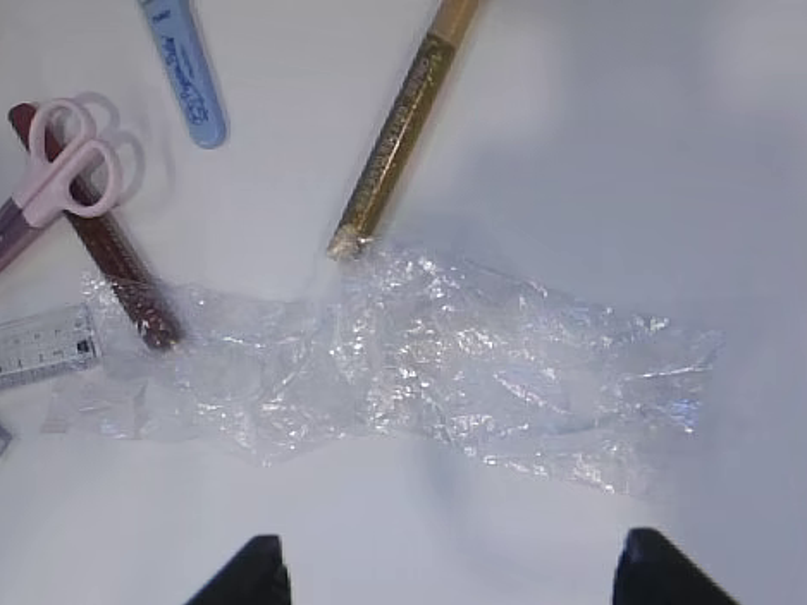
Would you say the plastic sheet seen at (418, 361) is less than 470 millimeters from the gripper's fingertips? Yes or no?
Yes
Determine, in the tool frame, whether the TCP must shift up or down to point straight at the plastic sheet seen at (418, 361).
Down
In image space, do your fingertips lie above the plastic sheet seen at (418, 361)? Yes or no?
No
